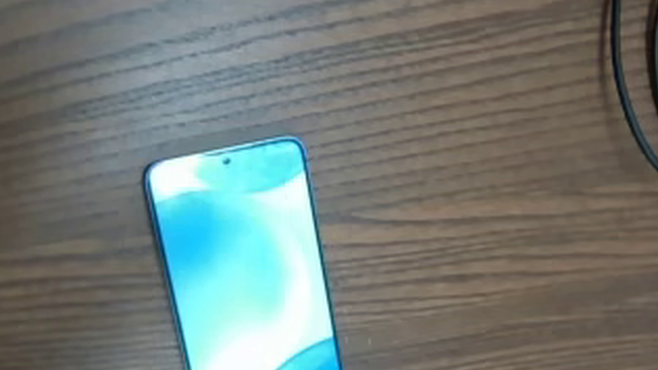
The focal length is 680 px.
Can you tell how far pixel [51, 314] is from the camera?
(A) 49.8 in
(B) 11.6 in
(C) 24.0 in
(B) 11.6 in
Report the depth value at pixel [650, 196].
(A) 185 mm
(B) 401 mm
(B) 401 mm
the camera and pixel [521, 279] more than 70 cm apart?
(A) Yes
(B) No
(B) No
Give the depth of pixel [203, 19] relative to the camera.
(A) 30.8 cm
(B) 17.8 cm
(A) 30.8 cm
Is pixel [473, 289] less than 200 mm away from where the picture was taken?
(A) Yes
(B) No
(B) No
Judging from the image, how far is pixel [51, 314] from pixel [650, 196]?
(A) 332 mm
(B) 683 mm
(A) 332 mm
